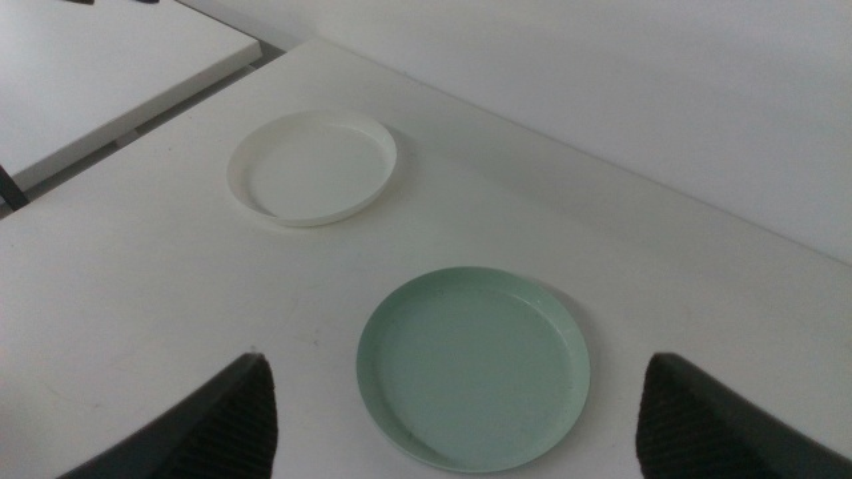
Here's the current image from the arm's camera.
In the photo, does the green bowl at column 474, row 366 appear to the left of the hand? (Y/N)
N
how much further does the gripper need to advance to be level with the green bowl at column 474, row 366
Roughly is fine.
Approx. 33 centimeters
